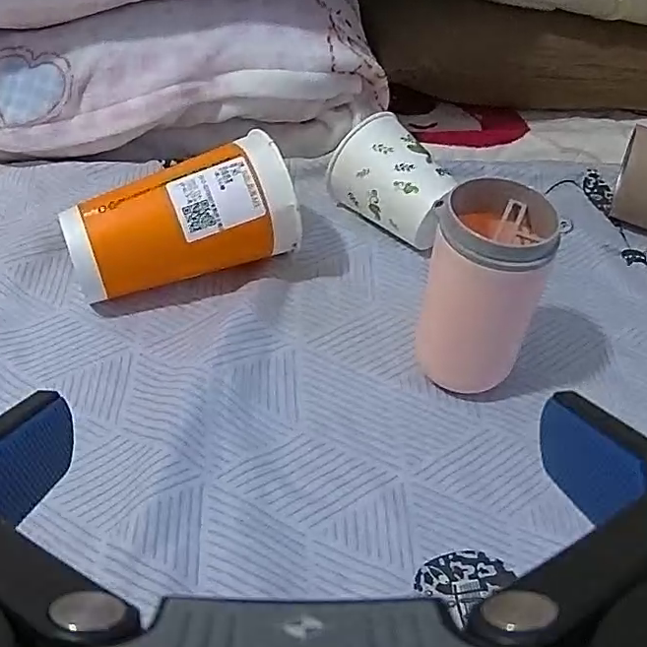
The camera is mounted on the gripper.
Were the wrist camera rolled upside down about its lens axis, would the white paper cup at column 385, row 176 show up to the left or right of the orange cup at column 221, row 208?
Answer:
left
If something were placed exactly halfway between the white paper cup at column 385, row 176 and the pink cup at column 494, row 247, would it appear to the right of the white paper cup at column 385, row 176?
Answer:
yes
Would the test x < width / 2 evaluate to true for the pink cup at column 494, row 247?
Answer:
no
For an observer way out past the pink cup at column 494, row 247 and the white paper cup at column 385, row 176, facing the camera, which would be the foreground object, the white paper cup at column 385, row 176 or the pink cup at column 494, row 247?
Answer:
the white paper cup
